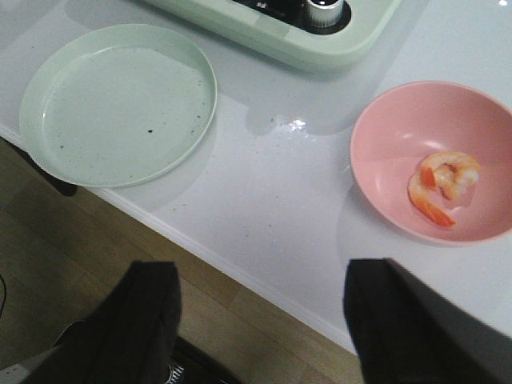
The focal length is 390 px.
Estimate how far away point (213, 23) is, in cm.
37.8
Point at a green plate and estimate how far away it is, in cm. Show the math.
Location: (118, 107)
Edges: (22, 138), (214, 74)
Apparent size = √((214 - 22)² + (138 - 74)²) = 202 px
True size ≈ 18.4 cm
Depth = focal length × true size / apparent size = 390 × 18.4 / 202 = 35.5 cm
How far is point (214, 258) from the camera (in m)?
0.326
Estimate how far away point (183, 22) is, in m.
0.436
